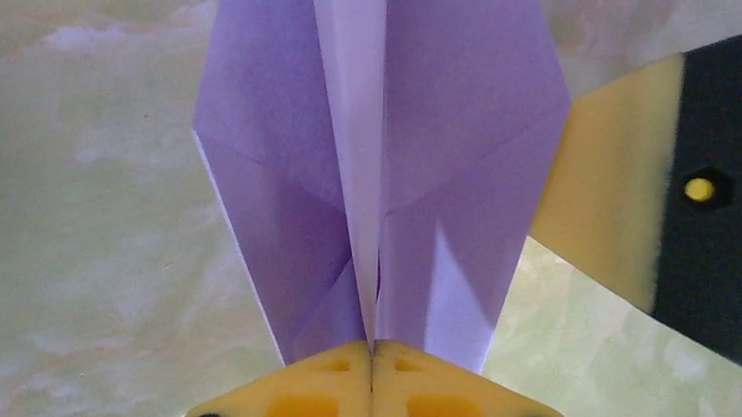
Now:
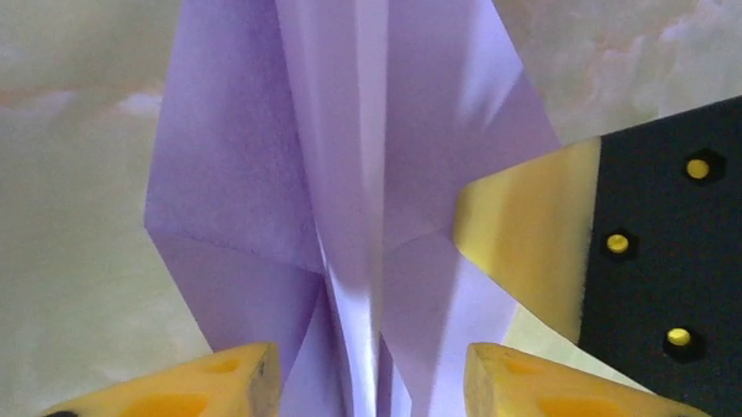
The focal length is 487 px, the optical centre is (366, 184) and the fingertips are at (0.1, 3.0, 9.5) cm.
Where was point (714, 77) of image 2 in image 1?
[713, 29]
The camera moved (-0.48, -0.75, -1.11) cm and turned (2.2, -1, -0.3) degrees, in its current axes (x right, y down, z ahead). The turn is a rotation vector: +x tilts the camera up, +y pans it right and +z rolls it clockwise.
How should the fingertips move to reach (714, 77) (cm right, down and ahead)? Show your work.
Match in image 1: (713, 29)
Lens distortion: small
With the camera's turn undone = (713, 29) rotated by (-2.2, 1, 0.3) degrees = (723, 49)
Shift in y = 49 − 77 = -28 px
Pixels from centre = 49 − 184 = -135 px
Depth = (focal length × move down − pixels from centre × move ahead) / shift = (487 × (-0.75) − (-135) × (-1.11)) / (-28) = (-365.25 − 149.85) / (-28) = -515.1 / (-28) = 18.4 cm
Right of the camera ≈ 13.3 cm
Down from the camera ≈ -4.1 cm
Offset = (right, down, depth) − fingertips = (13.3, -4.1, 18.4) − (0.1, 3.0, 9.5) = (13.2, -7.1, 8.9) cm
If I closed now, would that point be between the fingertips? no
